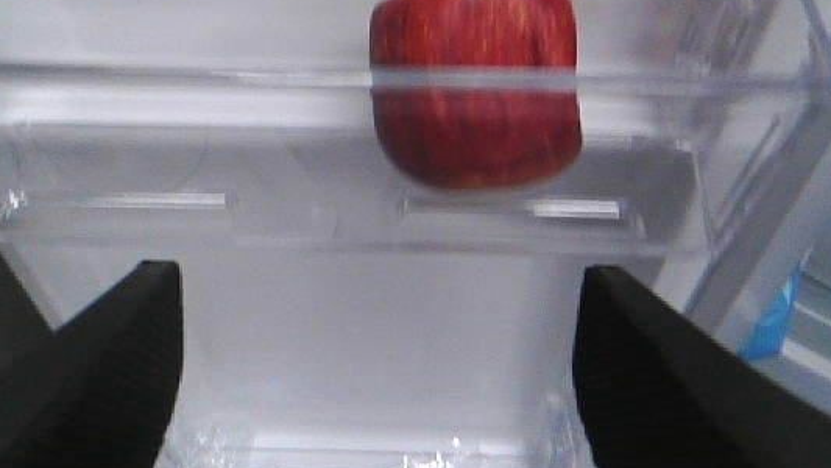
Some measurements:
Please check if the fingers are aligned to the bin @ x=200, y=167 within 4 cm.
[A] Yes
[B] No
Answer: [B] No
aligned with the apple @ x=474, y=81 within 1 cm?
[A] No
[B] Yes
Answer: [A] No
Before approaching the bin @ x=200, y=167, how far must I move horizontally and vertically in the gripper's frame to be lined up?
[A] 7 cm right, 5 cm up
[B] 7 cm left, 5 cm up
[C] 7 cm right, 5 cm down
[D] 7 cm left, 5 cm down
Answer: [D] 7 cm left, 5 cm down
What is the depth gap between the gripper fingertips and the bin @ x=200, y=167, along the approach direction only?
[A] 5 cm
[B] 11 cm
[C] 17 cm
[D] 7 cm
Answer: [C] 17 cm
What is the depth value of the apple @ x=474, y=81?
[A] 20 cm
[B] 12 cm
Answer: [A] 20 cm
